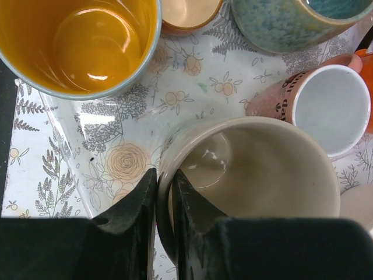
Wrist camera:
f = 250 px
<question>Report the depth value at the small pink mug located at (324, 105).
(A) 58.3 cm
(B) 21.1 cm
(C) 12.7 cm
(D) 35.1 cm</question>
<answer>(B)</answer>
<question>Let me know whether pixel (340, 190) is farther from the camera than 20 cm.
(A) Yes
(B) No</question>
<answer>(A)</answer>
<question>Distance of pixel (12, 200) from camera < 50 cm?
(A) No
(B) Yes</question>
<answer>(B)</answer>
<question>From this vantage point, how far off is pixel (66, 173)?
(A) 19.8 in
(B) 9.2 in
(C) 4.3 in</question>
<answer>(B)</answer>
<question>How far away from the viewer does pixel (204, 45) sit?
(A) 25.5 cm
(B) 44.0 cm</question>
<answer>(A)</answer>
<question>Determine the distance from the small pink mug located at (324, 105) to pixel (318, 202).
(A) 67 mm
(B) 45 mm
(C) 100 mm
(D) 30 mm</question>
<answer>(C)</answer>
